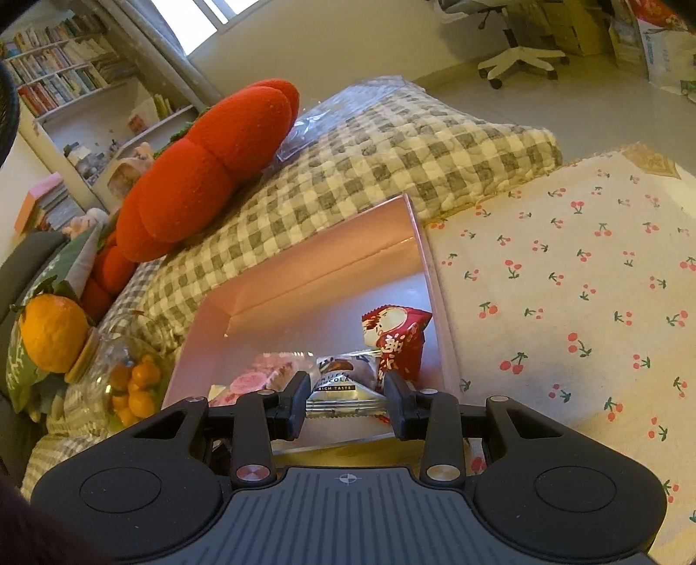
What's the camera's distance to point (x=405, y=540)? Answer in centimeters. -> around 4.0 cm
From where the camera stands, is the silver chocolate packet @ (x=343, y=383) or the red packet @ (x=396, y=339) closer? -> the silver chocolate packet
depth from camera for point (x=390, y=38)
Answer in centimeters. -> around 148.2 cm
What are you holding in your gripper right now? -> Nothing, the jaws are open.
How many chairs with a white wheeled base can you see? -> I can see one.
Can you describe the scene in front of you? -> An open pink box with a few wrapped snack packets sits in front of me, next to a pale cloth printed with cherries. Behind it are a checkered cushion, a large red plush object and a clear container of small orange fruit-like items. Further back there are shelves of books, a window and a wheeled chair.
